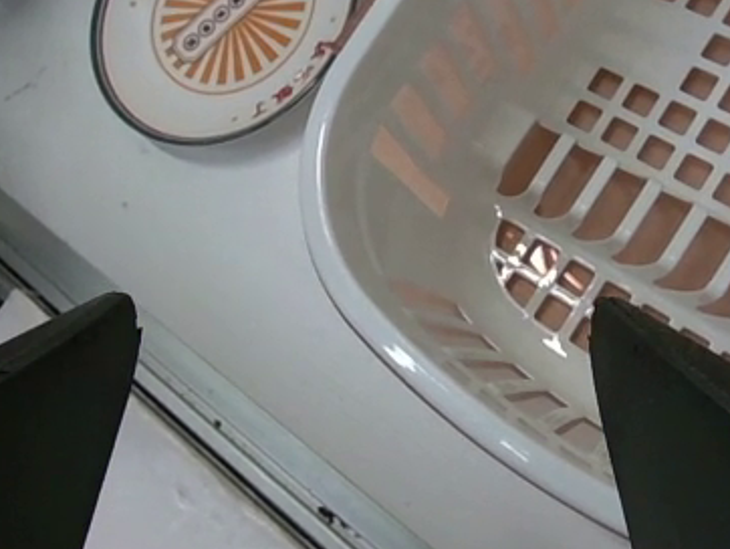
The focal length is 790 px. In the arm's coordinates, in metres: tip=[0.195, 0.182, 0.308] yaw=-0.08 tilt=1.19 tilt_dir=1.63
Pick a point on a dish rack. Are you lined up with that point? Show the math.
Dish rack: pixel (684, 65)
Going straight down, the gripper lands at: (527, 388)
Error right in the image: about 0.078 m
Error up in the image: about 0.175 m
Image right, in the arm's axes = (cos(yaw), sin(yaw)) = (cos(-0.08), sin(-0.08)) = (0.997, -0.080)
Image up, in the arm's axes = (-sin(yaw), cos(yaw)) = (0.080, 0.997)
Move = error right * image right + error up * image up = 0.078 * (0.997, -0.080) + 0.175 * (0.080, 0.997) = (0.092, 0.168) m
Goal = tip + move = (0.195, 0.182) + (0.092, 0.168) = (0.287, 0.350) m
Distance to move = sqrt(0.092^2 + 0.168^2) = 0.192 m
Lined up (within 0.02 m)? 0.192 >= 0.02, so no
